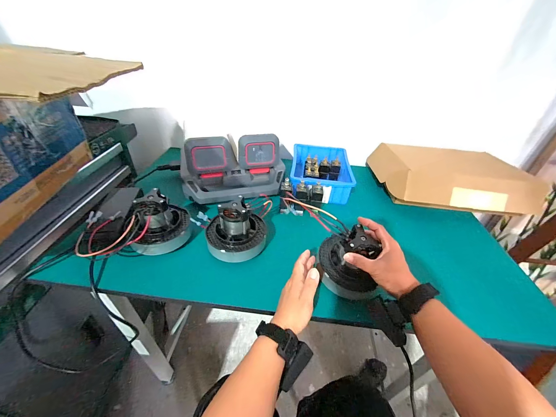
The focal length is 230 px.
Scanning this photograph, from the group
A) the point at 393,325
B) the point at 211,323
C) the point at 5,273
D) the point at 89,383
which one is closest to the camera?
the point at 393,325

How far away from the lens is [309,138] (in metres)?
1.123

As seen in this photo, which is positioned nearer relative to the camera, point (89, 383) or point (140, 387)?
point (89, 383)

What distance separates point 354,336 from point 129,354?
906 mm

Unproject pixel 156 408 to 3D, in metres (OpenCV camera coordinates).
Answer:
(-0.436, 0.718, 0.842)

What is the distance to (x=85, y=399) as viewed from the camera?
2.243ft

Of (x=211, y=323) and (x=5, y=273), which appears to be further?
(x=211, y=323)

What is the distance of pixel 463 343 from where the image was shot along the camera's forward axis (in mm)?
298

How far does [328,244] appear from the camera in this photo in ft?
1.564

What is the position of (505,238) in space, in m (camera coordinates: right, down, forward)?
(0.991, 0.131, 1.021)

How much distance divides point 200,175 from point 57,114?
0.936 ft

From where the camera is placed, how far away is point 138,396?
0.809 m

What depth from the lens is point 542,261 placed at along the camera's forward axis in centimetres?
103.1

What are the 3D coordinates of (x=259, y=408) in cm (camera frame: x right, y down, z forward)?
(-2.1, 23.5, 27.4)

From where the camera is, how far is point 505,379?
0.263 meters

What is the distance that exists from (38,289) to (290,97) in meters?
1.033

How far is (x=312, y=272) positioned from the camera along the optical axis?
1.215 feet

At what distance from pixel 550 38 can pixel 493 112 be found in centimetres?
21.5

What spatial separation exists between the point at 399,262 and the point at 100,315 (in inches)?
31.92

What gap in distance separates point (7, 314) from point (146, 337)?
442 mm

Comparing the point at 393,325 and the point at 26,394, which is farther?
the point at 26,394

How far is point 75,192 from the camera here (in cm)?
58.9

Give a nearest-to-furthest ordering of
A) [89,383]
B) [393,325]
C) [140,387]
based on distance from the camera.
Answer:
[393,325]
[89,383]
[140,387]
